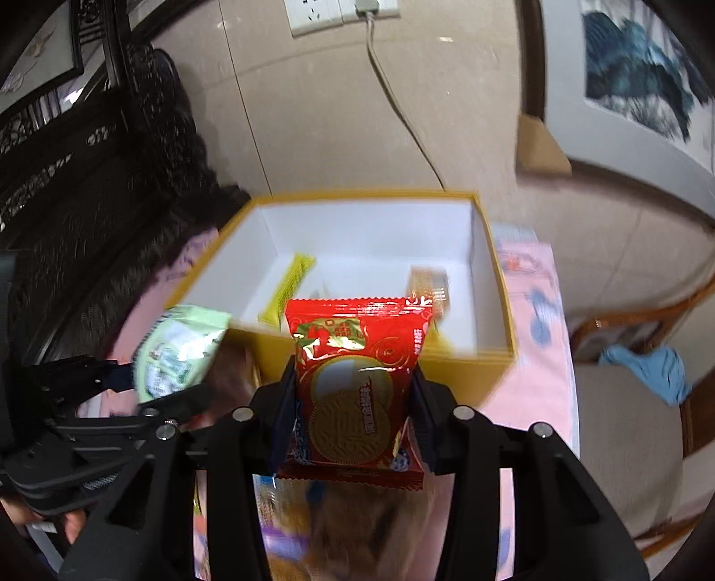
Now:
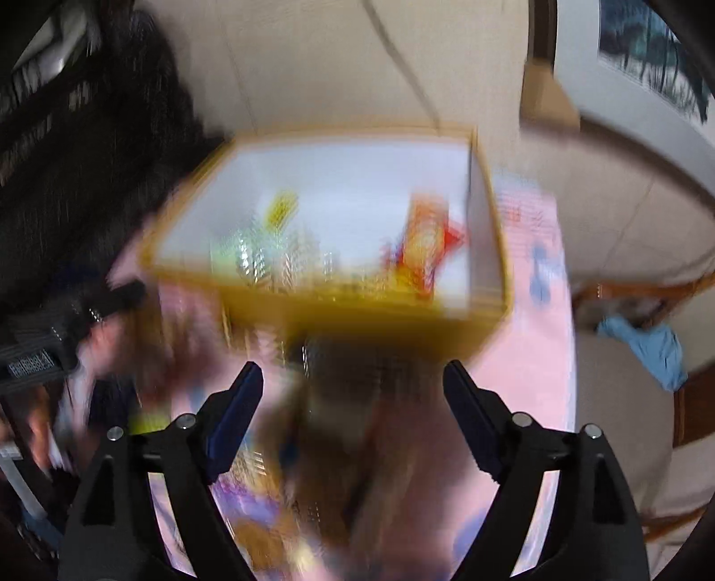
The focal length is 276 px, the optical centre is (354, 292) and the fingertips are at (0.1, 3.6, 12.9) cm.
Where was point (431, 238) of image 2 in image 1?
[440, 294]
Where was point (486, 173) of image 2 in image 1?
[488, 231]
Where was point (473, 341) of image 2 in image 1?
[483, 385]
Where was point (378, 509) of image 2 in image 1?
[403, 539]
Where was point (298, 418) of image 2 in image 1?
[325, 458]
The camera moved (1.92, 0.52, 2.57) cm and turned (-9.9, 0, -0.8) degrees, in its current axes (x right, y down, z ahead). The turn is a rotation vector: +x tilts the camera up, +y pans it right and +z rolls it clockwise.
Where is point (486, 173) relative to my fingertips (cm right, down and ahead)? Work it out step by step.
Same point in image 1: (488, 231)
Lens distortion: too large to triangulate
Depth by eye ≈ 21.1 cm
Right of the camera ≈ 11.9 cm
Down from the camera ≈ -10.8 cm
From the fingertips = (right, down, depth) - fingertips = (11.9, -10.8, 21.1) - (0.1, 3.6, 12.9) = (11.8, -14.4, 8.2) cm
Between the fingers? no
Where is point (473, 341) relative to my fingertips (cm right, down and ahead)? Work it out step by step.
Same point in image 1: (483, 385)
Lens distortion: too large to triangulate
Depth by eye ≈ 17.5 cm
Right of the camera ≈ 8.1 cm
Down from the camera ≈ 3.4 cm
From the fingertips = (right, down, depth) - fingertips = (8.1, 3.4, 17.5) - (0.1, 3.6, 12.9) = (8.0, -0.2, 4.6) cm
Between the fingers? no
